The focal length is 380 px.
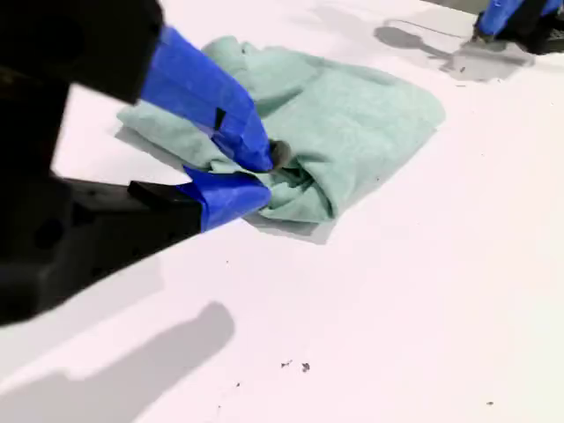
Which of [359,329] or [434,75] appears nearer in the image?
[359,329]

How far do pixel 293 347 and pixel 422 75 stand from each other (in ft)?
0.92

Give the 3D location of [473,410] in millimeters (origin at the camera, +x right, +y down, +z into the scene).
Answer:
(59, 78, 134)

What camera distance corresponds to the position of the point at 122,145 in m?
0.22

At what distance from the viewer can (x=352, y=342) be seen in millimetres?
150

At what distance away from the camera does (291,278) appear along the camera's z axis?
6.63 inches

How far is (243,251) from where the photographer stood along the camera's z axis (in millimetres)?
176

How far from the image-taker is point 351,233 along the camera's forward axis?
19.1 cm

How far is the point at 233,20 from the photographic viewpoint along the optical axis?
373 millimetres

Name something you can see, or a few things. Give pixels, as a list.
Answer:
- tshirt (352, 115)

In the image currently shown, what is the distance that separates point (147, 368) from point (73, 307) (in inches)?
1.62

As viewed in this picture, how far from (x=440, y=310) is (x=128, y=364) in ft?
0.40

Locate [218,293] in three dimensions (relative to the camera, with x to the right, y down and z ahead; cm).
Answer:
(-3.5, 4.1, 15.9)

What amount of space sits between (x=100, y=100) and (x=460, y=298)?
24.9 cm

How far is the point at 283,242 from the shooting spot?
18.2 centimetres

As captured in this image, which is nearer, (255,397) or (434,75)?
(255,397)

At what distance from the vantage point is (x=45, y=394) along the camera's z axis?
12.6 cm
